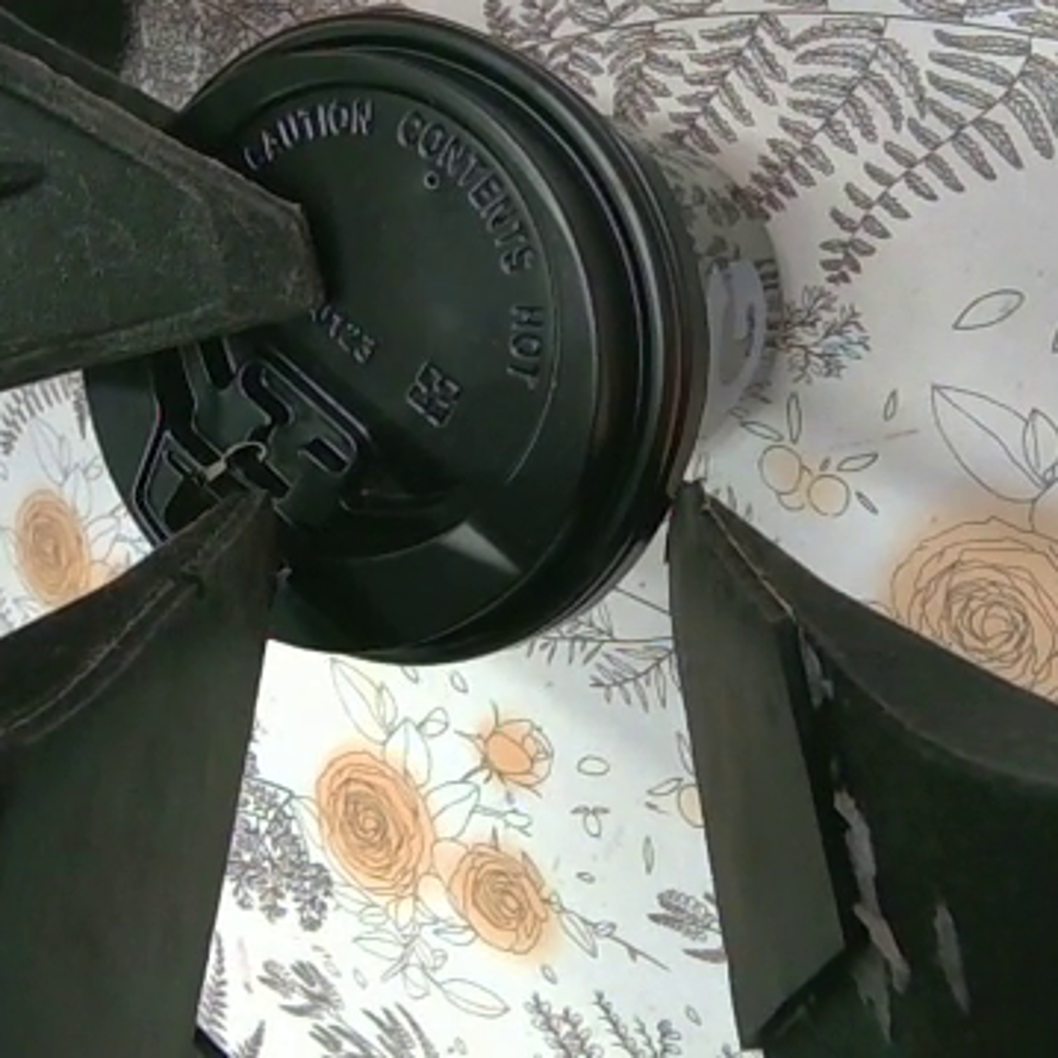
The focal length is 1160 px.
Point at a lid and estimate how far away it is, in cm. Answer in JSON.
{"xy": [470, 431], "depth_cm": 14.4}
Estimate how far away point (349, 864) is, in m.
0.310
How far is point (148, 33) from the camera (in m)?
0.326
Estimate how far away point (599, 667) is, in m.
0.258
